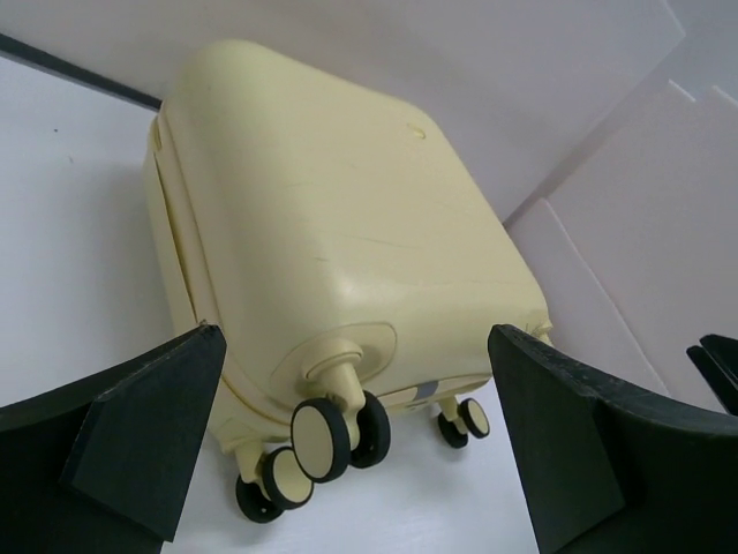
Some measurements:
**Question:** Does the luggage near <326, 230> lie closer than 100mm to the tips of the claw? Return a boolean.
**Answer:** false

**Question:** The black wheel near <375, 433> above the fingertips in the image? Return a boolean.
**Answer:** False.

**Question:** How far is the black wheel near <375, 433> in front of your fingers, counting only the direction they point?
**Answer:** Estimated 3.0cm.

